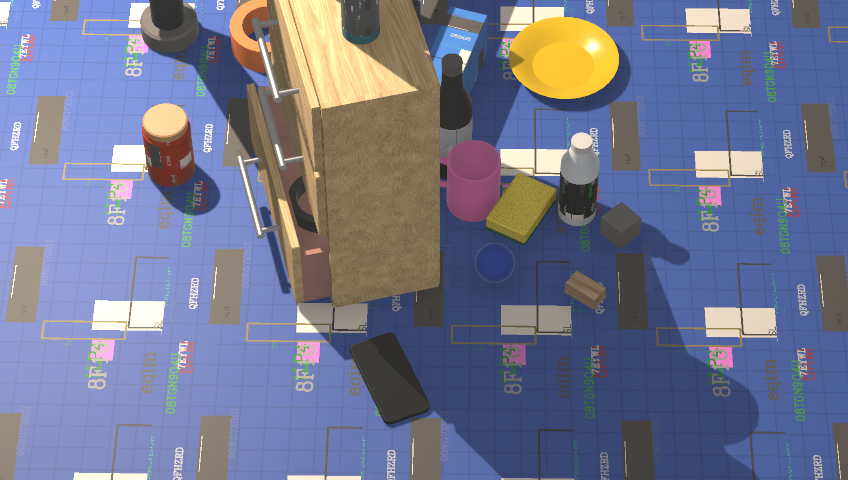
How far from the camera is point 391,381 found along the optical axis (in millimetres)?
3474

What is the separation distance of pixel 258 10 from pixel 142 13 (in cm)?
18.1

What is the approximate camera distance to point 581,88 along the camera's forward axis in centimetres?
380.2

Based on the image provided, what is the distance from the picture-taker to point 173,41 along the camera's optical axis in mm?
3838

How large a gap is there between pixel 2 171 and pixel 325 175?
63.4cm

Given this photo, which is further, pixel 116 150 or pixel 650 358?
pixel 116 150

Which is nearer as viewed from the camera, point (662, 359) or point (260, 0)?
point (662, 359)

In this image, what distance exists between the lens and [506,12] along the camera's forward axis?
3.911m

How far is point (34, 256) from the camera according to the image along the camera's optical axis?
362.1cm

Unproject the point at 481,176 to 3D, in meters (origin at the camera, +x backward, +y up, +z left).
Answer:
(-3.688, 0.094, -0.085)

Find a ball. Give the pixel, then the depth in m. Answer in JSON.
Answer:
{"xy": [494, 262], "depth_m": 3.545}

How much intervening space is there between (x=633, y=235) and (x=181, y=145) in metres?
0.671

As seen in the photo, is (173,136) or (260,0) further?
(260,0)

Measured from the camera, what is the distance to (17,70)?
3.841 meters

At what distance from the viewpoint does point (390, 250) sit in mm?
3489

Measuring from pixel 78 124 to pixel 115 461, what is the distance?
612 mm

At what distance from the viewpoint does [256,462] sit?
3.403 meters

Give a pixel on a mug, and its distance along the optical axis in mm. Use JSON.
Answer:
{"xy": [472, 180], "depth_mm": 3584}

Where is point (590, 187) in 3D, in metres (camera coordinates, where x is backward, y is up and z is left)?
(-3.586, 0.076, -0.239)
